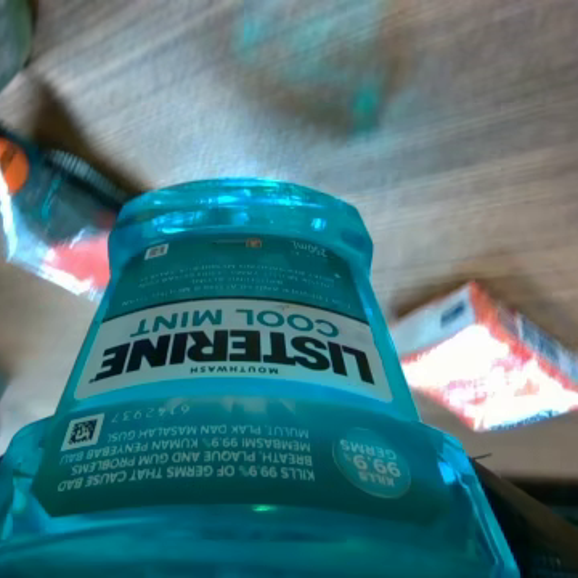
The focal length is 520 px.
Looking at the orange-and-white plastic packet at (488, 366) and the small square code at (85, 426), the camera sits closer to the small square code.
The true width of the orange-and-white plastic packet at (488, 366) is 5.2 cm.
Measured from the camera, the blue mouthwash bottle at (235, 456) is 6.6 cm away.
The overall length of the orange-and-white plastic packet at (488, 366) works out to 7.8 cm.
